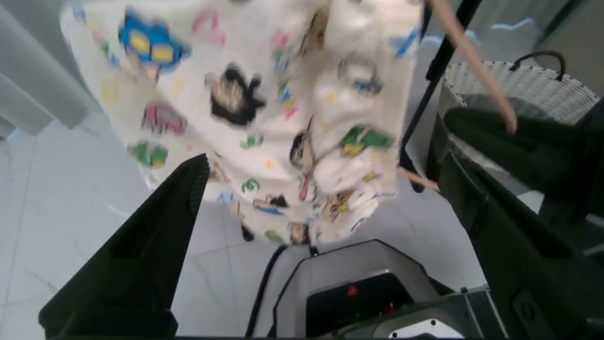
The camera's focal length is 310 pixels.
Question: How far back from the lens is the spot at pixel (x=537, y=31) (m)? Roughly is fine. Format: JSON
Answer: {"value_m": 1.7}

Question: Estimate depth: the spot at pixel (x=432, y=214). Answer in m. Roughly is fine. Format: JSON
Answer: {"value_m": 1.2}

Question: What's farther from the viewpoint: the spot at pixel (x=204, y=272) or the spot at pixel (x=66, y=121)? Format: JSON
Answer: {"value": "spot at pixel (x=66, y=121)"}

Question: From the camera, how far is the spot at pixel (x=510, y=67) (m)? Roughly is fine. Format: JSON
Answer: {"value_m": 1.0}

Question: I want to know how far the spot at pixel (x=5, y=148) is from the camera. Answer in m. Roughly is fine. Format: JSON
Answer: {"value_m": 1.4}

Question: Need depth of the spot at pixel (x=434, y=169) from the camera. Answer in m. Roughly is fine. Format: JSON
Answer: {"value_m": 1.2}

